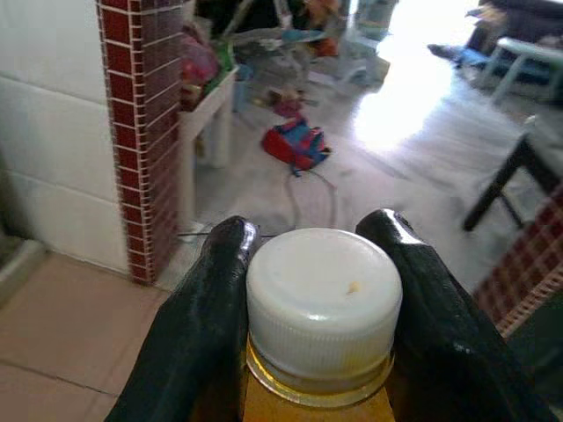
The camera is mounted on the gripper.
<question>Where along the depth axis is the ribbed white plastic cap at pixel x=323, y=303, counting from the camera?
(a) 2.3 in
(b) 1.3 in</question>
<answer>a</answer>
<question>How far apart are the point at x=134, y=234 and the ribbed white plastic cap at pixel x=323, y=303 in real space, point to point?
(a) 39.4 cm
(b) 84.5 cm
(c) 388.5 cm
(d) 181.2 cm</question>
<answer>b</answer>
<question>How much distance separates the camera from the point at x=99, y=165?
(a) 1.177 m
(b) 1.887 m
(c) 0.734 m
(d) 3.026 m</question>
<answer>c</answer>
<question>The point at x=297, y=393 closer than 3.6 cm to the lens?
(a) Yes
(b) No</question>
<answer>b</answer>
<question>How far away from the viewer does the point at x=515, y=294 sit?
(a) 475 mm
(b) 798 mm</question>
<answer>b</answer>
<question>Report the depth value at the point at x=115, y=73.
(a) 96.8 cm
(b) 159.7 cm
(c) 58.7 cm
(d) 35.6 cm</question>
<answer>c</answer>
